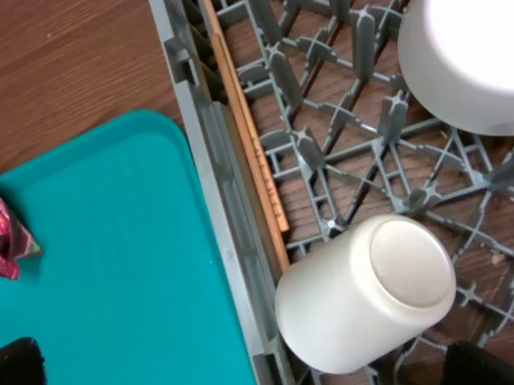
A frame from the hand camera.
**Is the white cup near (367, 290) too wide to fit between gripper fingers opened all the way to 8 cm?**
No.

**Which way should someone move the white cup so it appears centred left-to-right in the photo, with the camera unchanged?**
left

